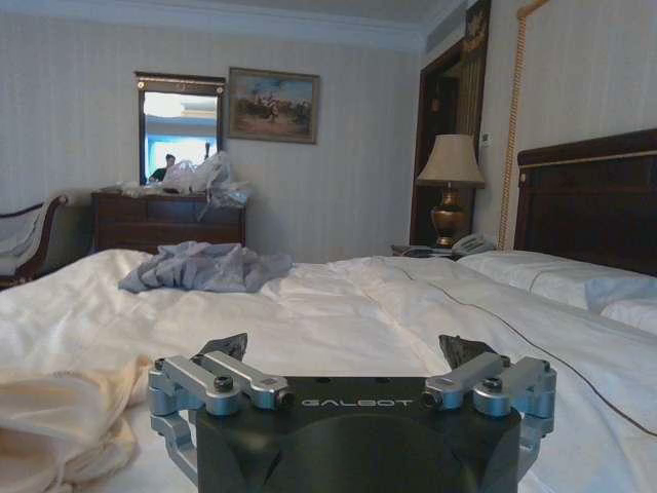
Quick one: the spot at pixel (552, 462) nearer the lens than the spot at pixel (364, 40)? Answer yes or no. yes
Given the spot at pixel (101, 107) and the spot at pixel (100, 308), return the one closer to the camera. the spot at pixel (100, 308)
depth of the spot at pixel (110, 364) ~0.689 meters
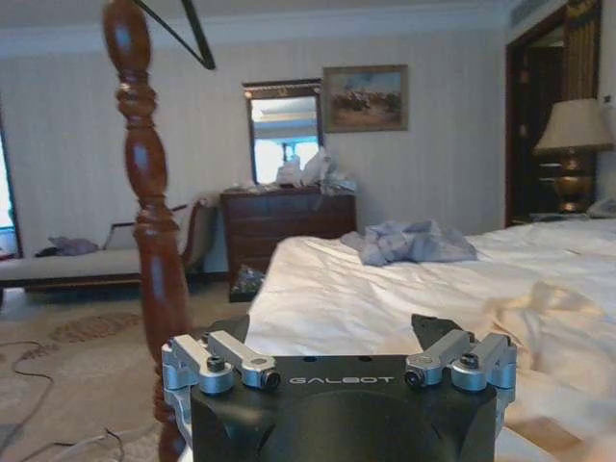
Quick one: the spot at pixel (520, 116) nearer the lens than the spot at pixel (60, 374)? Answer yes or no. no
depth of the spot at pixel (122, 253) ~3.303 meters
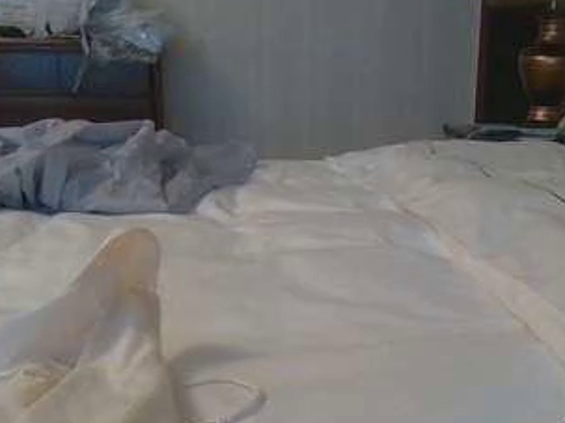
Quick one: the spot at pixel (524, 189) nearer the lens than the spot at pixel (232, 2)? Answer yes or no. yes
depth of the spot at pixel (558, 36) ~2.442 meters
